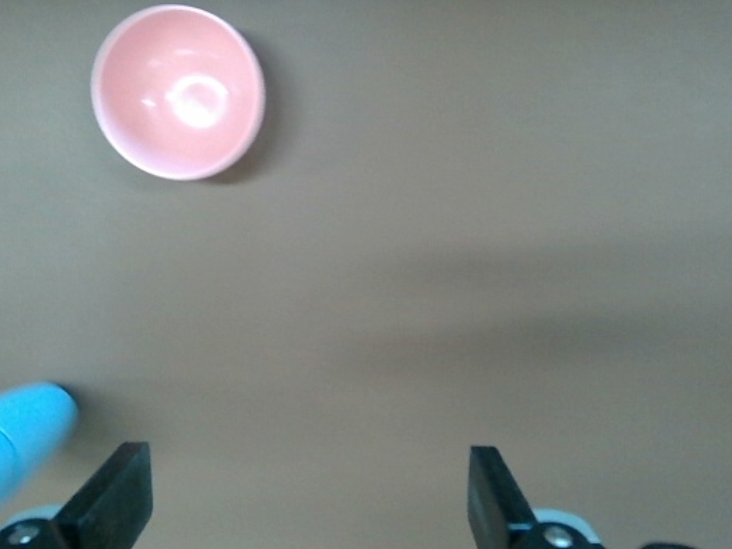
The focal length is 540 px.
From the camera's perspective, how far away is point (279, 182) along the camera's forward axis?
0.49 m

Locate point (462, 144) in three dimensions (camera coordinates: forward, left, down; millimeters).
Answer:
(489, -86, -117)

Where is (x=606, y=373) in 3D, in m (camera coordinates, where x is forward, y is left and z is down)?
(0.532, -0.233, 0.096)

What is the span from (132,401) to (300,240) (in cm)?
23.0

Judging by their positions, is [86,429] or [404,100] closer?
[404,100]

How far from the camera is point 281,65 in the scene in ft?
1.55

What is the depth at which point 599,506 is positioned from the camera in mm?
558

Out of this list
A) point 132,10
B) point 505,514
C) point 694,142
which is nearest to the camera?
point 505,514

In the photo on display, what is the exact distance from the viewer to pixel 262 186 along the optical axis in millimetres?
491

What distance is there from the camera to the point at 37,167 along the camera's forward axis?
48.2 cm

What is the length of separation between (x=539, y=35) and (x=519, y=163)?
0.365 feet

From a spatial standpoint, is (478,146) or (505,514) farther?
(478,146)

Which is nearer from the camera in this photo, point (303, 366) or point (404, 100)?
point (404, 100)

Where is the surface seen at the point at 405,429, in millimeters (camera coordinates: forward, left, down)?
(537, -39, 152)

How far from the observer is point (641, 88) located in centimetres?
48.4

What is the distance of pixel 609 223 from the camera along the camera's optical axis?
505 millimetres

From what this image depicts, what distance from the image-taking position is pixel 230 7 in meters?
0.46

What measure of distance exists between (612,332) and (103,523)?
500mm

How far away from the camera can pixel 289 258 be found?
504 millimetres

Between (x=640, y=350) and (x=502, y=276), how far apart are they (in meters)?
0.15

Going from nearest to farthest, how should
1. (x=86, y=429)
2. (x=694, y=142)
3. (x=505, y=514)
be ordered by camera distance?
(x=505, y=514) < (x=694, y=142) < (x=86, y=429)

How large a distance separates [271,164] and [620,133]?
0.32 meters

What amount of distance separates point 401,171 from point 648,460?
1.244ft
